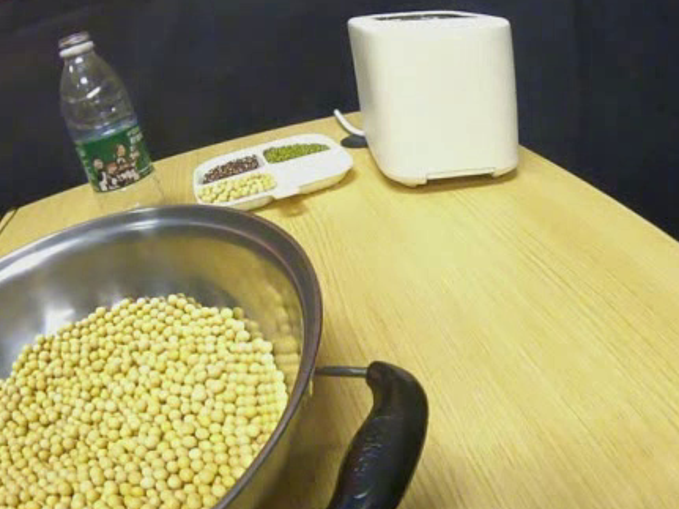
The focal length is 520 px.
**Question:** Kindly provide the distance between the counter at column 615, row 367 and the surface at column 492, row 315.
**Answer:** About 7.1 centimetres.

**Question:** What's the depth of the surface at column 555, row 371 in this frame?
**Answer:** About 20.5 centimetres.

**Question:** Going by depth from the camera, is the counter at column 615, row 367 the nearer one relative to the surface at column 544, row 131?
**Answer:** Yep.

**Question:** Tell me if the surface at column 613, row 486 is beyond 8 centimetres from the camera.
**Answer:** Yep.

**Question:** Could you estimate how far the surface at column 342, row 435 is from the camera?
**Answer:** About 19.3 centimetres.

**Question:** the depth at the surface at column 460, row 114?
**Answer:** About 34.6 centimetres.

